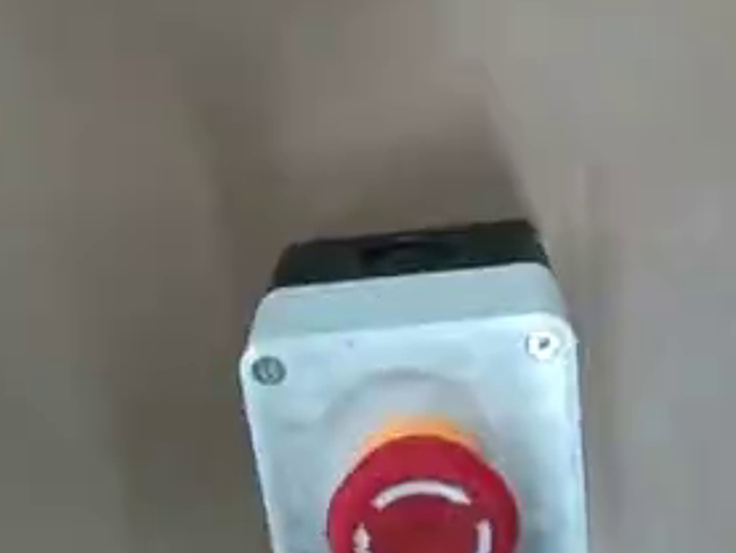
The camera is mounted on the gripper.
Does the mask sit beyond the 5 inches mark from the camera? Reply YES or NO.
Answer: I can't spot any mask.
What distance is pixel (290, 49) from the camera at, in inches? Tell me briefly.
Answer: I'd say 10.2 inches.
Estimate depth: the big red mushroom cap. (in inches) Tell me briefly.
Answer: Its depth is about 8.2 inches.
